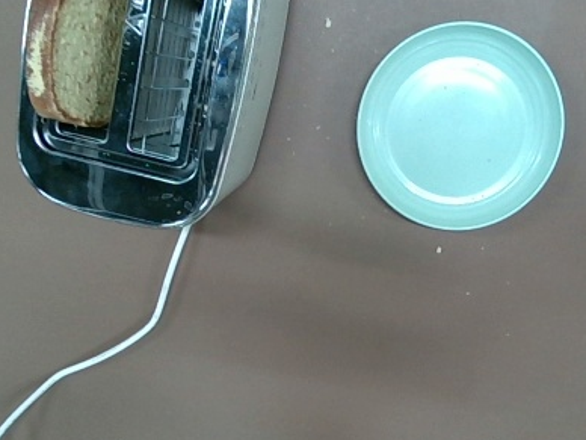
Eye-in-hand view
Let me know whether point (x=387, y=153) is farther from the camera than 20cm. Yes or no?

Yes

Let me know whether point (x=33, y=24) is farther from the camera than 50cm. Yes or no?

No

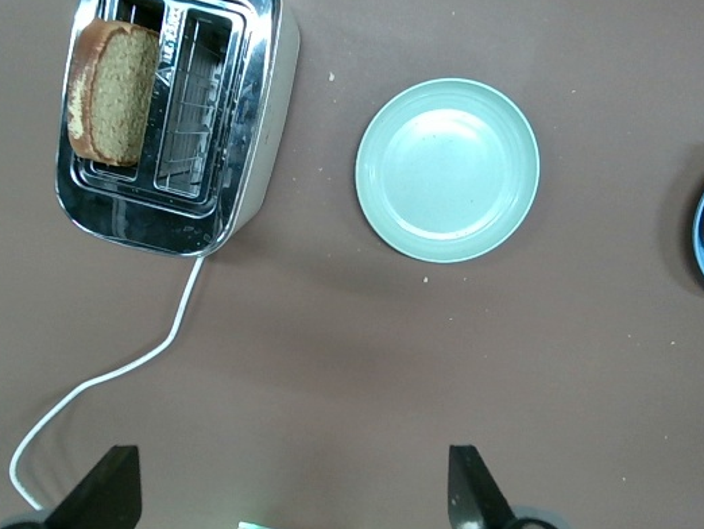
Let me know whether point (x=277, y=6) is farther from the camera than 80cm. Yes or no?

No

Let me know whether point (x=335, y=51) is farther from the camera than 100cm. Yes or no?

No

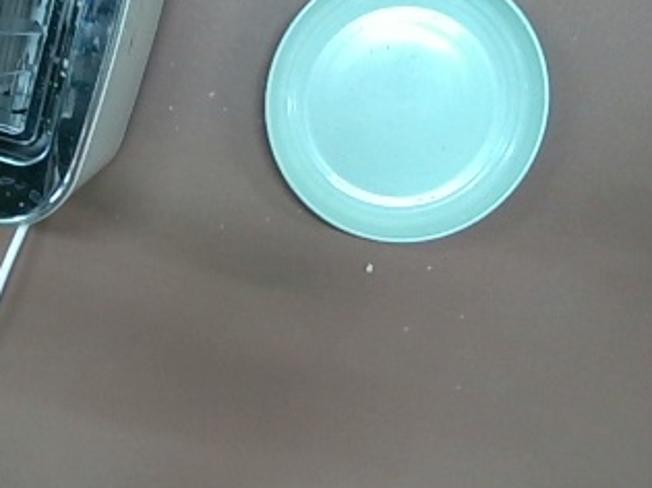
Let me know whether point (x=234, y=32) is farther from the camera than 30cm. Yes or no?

Yes

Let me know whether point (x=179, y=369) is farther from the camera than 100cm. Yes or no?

No

